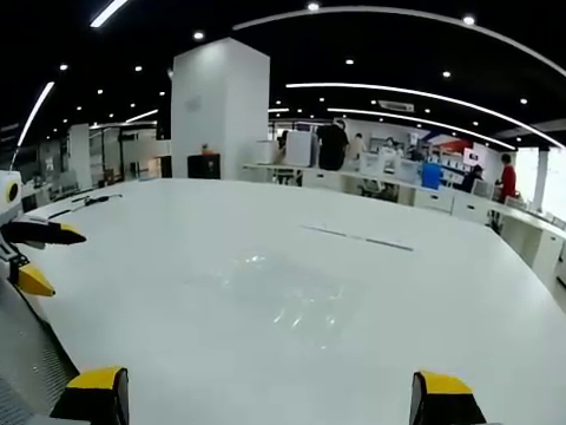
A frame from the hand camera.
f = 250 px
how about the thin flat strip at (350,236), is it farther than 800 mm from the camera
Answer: No
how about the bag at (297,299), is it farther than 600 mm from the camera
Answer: No
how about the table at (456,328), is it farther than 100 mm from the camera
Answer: Yes
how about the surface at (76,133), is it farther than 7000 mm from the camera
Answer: No
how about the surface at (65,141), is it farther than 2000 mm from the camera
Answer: Yes
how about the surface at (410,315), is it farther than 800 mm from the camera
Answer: No
